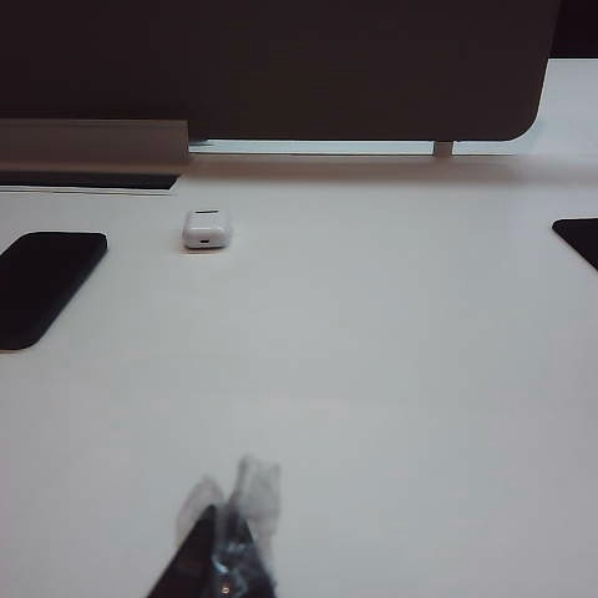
the phone seen at (8,308) sideways distance from gripper	0.194 meters to the left
forward gap from fingertips along the gripper's pointing direction to the phone seen at (8,308)	0.286 meters
